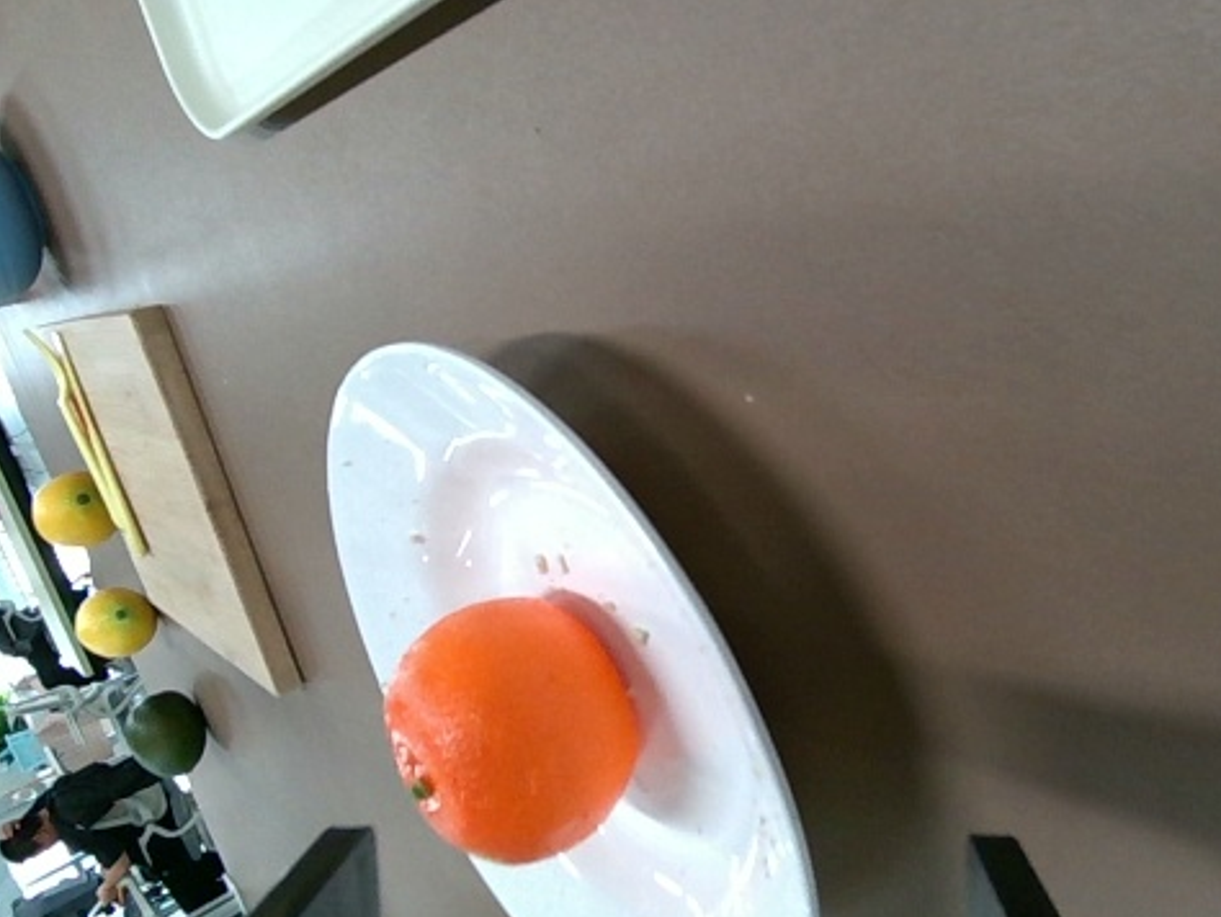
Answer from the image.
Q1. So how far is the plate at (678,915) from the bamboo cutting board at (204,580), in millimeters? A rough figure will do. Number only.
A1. 458

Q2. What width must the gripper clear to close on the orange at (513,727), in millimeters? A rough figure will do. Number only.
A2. 65

